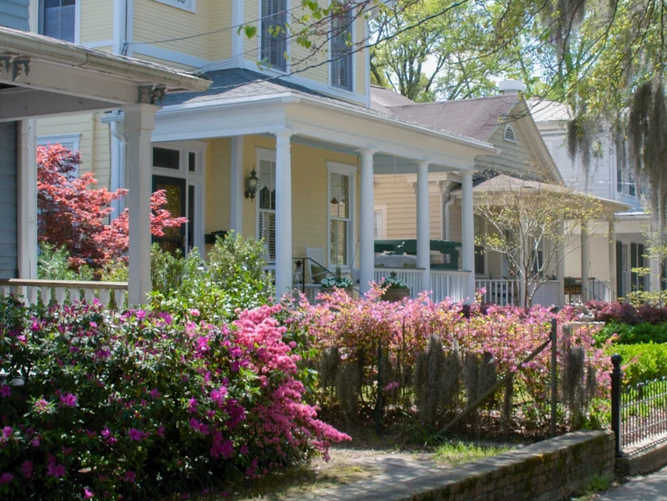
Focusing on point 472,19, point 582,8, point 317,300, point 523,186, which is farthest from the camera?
point 523,186

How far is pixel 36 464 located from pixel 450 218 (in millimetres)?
20200

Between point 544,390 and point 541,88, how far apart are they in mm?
25744

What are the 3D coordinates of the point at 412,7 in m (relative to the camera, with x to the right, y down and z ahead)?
(0.81, -2.48, 11.25)

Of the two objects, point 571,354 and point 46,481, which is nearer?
point 46,481

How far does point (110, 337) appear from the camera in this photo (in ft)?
27.6

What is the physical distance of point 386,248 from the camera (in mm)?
24091

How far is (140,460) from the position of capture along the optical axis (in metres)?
8.07

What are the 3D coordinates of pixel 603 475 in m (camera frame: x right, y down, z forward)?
(2.42, 2.02, 9.80)

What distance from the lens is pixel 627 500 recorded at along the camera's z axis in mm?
9096

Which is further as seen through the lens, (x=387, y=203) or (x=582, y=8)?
(x=387, y=203)

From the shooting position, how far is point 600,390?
11.0 m

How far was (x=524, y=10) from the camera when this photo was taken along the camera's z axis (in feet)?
37.9

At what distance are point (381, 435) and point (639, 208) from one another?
24775mm

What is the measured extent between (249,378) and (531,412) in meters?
3.37

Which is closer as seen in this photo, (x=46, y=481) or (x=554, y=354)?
(x=46, y=481)

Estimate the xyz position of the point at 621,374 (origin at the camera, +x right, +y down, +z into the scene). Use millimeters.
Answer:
(2771, 1187, 10466)

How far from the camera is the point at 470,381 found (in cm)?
1107

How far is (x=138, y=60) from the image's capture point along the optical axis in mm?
10239

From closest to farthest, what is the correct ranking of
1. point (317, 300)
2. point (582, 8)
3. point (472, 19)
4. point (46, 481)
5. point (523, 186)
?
point (46, 481) < point (582, 8) < point (317, 300) < point (472, 19) < point (523, 186)

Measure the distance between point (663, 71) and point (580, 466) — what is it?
6.29m

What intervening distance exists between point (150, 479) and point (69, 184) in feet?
26.4

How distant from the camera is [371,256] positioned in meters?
17.8
